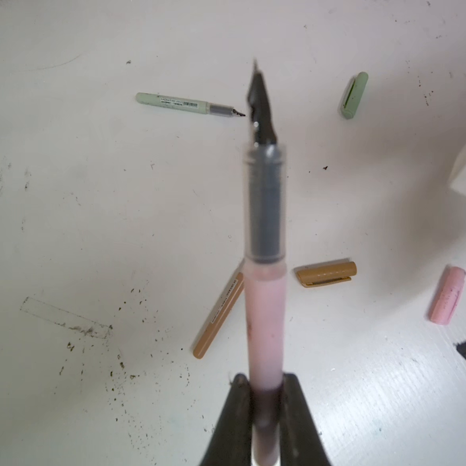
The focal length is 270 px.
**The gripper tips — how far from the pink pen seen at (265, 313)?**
36 millimetres.

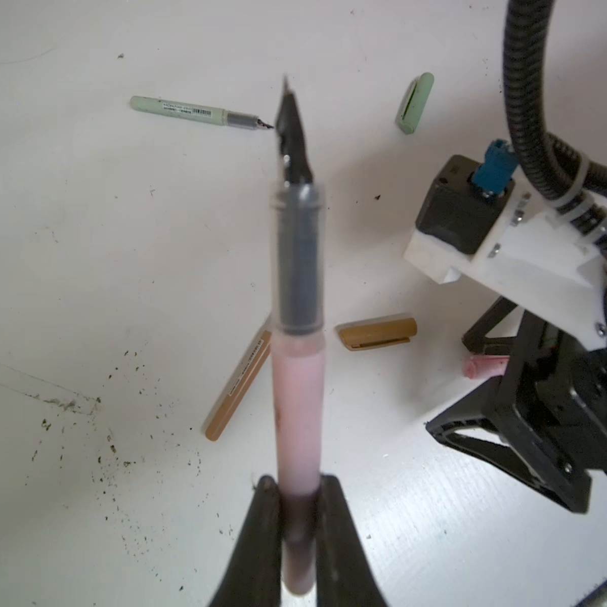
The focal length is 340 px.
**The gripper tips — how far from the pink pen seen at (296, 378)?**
41 millimetres.

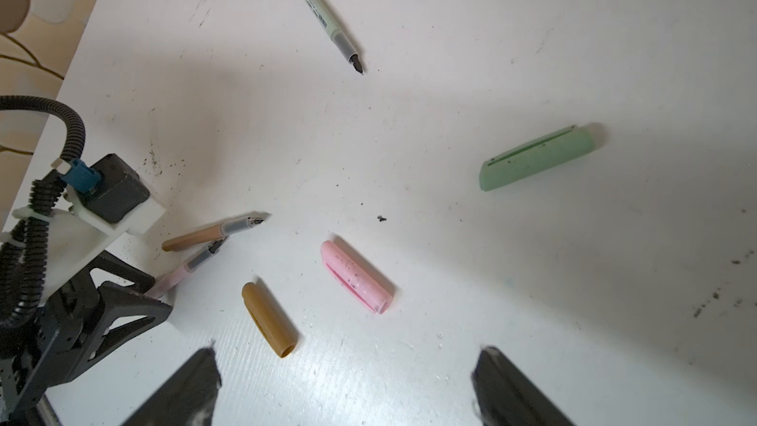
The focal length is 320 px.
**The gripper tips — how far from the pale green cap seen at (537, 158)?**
151 millimetres.

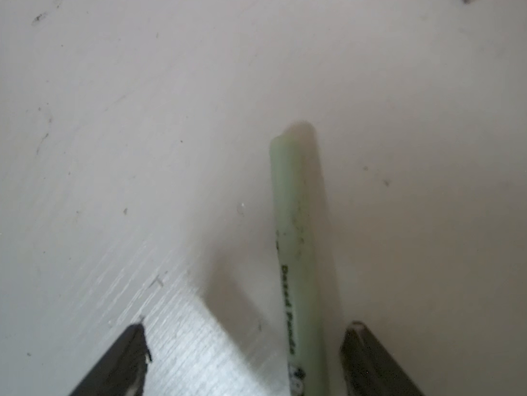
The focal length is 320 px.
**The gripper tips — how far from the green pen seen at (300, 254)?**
30 millimetres.

